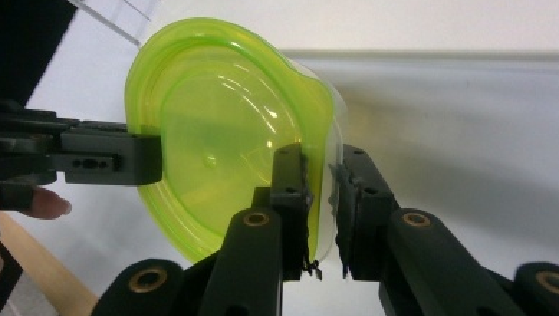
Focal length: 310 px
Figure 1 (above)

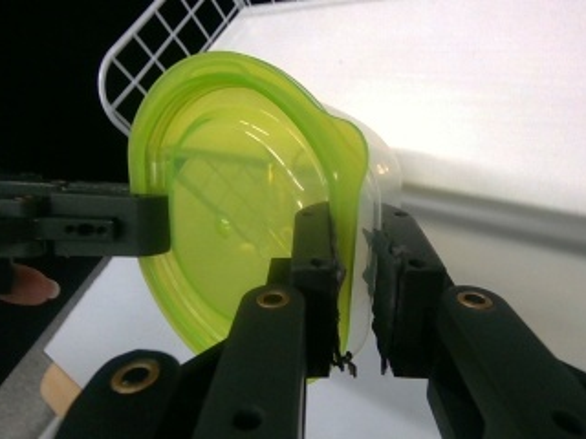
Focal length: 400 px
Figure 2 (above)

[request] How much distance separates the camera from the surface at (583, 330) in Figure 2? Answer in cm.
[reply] 26.9
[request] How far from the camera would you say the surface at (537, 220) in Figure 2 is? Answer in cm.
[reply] 32.3
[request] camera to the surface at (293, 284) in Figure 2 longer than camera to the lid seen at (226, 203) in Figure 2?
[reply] no
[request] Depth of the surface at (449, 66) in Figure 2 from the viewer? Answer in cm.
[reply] 46.2
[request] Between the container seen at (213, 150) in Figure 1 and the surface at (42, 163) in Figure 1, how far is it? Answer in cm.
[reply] 6.5
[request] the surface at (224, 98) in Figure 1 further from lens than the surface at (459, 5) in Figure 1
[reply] no
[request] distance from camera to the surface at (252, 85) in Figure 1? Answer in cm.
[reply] 12.4
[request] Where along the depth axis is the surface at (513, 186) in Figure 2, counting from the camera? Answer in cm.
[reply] 34.8
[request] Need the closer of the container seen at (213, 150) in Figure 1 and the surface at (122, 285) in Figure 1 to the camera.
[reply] surface at (122, 285) in Figure 1
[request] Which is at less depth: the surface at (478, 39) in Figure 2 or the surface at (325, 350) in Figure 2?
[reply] surface at (325, 350) in Figure 2
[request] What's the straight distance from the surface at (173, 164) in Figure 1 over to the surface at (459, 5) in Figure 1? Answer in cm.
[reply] 17.4
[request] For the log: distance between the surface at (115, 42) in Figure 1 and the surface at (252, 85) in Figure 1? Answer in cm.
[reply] 32.3
